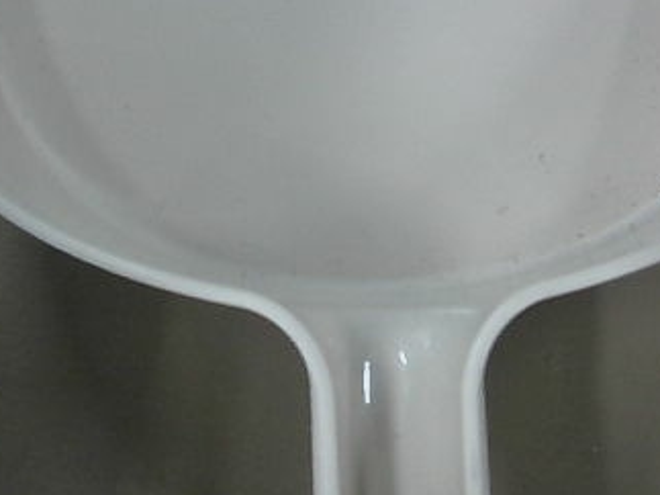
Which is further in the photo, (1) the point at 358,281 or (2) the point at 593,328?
(2) the point at 593,328

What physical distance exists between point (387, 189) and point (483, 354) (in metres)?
0.07

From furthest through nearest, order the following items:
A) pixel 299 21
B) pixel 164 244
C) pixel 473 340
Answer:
pixel 299 21 → pixel 164 244 → pixel 473 340

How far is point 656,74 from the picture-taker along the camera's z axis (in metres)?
0.23

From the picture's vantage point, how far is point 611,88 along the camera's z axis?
0.24m

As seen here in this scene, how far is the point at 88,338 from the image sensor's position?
25.0cm

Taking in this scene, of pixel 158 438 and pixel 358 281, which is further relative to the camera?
pixel 158 438

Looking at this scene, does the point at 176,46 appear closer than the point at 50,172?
No

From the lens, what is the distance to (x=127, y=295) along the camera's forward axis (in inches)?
9.88

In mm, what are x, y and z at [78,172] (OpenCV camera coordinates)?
(-59, -18, 226)

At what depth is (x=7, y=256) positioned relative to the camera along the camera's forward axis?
0.26 m

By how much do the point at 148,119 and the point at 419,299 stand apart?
0.09 metres

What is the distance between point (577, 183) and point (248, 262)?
0.267 feet

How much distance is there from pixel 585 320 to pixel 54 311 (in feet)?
0.46

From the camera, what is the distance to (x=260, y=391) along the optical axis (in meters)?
0.24

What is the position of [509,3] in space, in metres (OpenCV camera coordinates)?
(0.045, -0.061, 0.240)

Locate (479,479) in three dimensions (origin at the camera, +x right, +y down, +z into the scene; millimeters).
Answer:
(25, 39, 159)

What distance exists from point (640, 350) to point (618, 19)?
0.08 m

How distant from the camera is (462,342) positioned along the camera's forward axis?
0.17 meters

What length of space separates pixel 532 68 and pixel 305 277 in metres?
0.08

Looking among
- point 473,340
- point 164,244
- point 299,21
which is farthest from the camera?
point 299,21

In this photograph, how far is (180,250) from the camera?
0.721 feet

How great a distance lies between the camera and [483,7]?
0.787 ft
